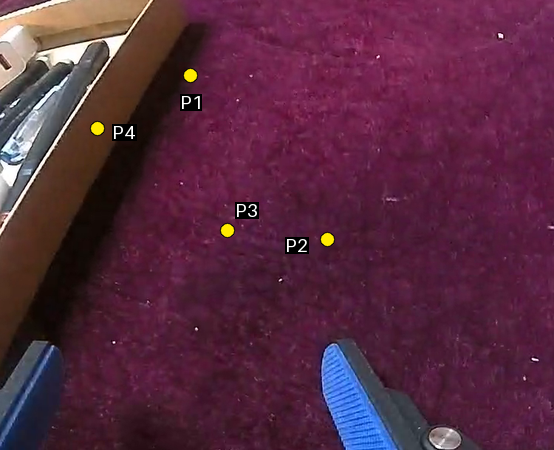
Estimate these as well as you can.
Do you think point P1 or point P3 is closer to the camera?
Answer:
Point P3.
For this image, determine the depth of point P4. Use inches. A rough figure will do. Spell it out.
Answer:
Seven inches.
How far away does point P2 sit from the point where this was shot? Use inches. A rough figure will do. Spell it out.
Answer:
Six inches.
